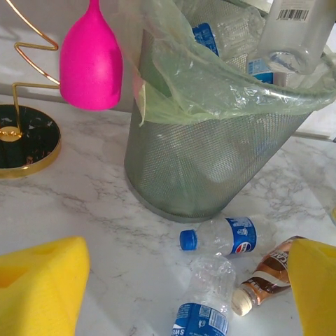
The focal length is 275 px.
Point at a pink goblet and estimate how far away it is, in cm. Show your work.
Pixel: (90, 59)
Edges: (60, 55), (121, 55)
Size in the image = 121 − 60 = 61 px
Physical size ≈ 7.4 cm
Distance from the camera = focal length × physical size ÷ size in the image = 275 × 7.4 ÷ 61 = 33.4 cm
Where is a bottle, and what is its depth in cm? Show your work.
Pixel: (295, 31)
Edges: (267, 18), (326, 41)
Size in the image = √((326 − 267)² + (41 − 18)²) = 63 px
Physical size ≈ 6.7 cm
Distance from the camera = focal length × physical size ÷ size in the image = 275 × 6.7 ÷ 63 = 29.2 cm
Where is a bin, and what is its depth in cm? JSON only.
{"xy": [201, 147], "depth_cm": 32.8}
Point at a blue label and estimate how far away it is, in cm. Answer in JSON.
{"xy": [201, 321], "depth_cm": 30.9}
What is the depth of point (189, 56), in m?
0.241
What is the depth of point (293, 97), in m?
0.258
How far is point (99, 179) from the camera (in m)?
0.468
